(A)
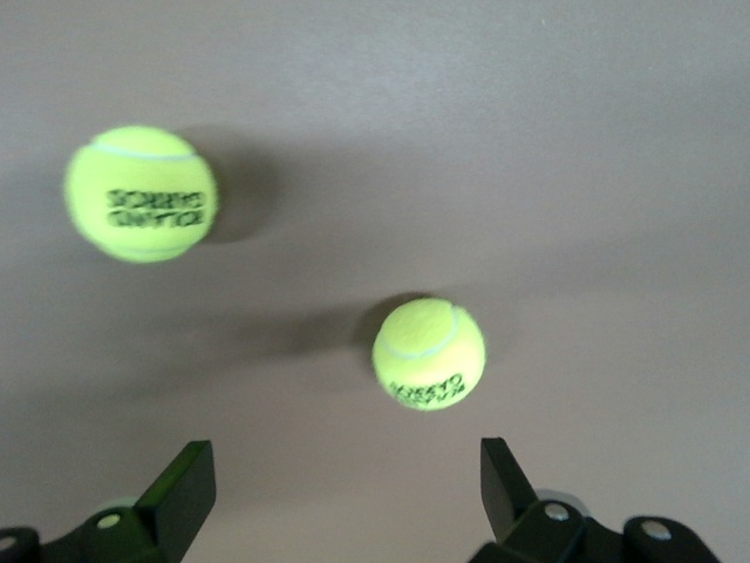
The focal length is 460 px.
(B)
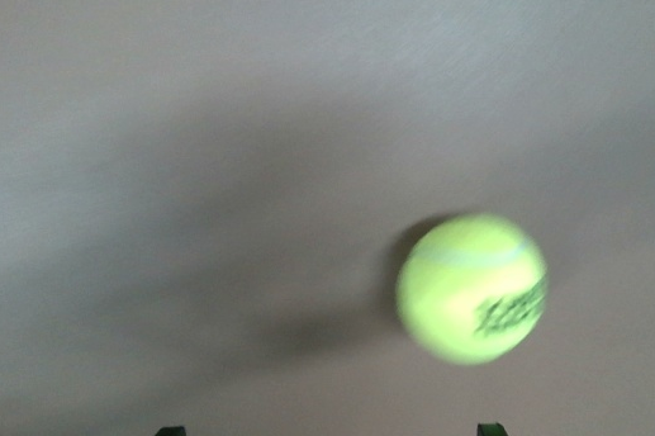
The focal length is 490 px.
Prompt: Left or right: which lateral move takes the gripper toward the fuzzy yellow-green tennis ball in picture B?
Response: Right

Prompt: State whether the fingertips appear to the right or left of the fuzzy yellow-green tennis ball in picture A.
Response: Right

